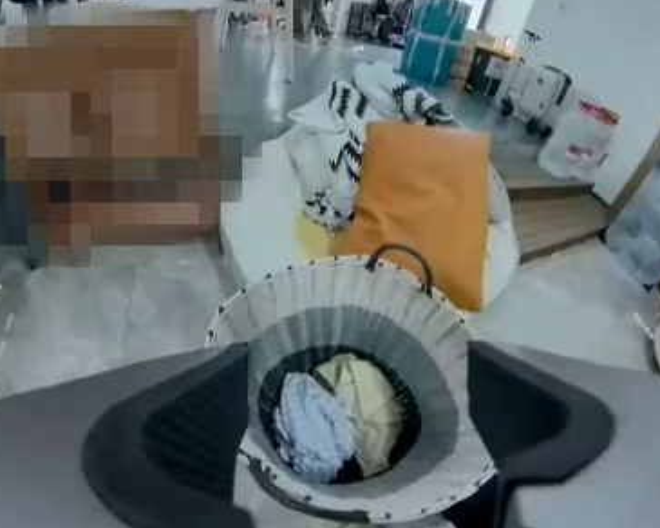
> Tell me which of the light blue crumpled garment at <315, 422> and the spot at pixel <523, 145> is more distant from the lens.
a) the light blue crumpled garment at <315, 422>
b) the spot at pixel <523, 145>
b) the spot at pixel <523, 145>
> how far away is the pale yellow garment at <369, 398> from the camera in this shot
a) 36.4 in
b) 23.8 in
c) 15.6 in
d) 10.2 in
b) 23.8 in
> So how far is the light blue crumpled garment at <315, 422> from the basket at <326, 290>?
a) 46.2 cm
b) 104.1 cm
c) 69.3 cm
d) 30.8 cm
d) 30.8 cm
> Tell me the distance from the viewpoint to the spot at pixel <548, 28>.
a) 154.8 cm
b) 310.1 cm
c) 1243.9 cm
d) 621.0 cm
a) 154.8 cm
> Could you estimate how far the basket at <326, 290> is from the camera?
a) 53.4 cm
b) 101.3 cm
a) 53.4 cm
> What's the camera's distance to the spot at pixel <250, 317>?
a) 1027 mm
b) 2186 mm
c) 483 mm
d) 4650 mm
c) 483 mm
